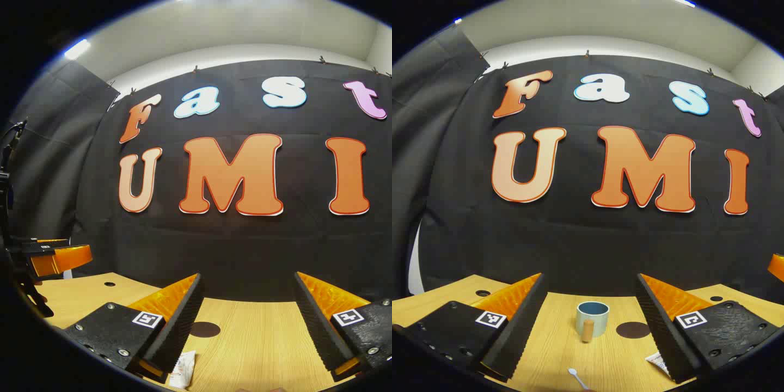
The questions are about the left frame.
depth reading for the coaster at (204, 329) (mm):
359
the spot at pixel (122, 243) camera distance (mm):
762
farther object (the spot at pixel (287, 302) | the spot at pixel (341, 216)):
spot at pixel (287, 302)
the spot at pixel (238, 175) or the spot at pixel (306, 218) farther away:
spot at pixel (238, 175)
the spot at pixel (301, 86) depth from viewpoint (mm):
458
